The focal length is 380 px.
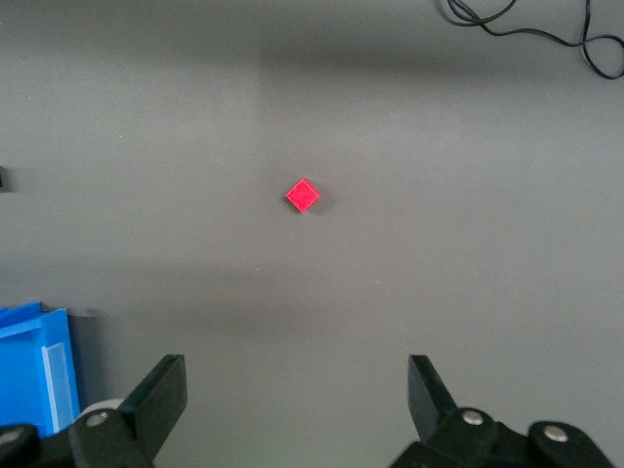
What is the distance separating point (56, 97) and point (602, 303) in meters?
0.902

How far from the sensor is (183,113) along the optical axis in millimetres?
568

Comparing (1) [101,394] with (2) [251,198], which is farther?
(1) [101,394]

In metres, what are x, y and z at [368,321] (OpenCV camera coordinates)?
(0.091, 0.141, 0.608)

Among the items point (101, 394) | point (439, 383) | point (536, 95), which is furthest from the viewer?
point (101, 394)

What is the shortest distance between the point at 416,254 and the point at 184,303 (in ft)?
1.246

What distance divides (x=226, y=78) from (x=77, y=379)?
56.1 cm

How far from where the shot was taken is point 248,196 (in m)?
0.584

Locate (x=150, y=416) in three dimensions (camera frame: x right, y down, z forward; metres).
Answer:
(-0.052, 0.059, 0.121)

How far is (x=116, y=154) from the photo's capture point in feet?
1.910

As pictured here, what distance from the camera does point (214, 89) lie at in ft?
1.839

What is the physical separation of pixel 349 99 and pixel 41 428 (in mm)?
751

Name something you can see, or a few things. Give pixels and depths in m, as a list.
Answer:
- red cube [303,196]: 0.570 m

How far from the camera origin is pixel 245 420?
647 mm

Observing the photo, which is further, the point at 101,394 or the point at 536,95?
the point at 101,394

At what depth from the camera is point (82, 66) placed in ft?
1.847

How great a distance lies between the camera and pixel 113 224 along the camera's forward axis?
0.600 metres

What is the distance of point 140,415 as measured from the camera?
0.116 m
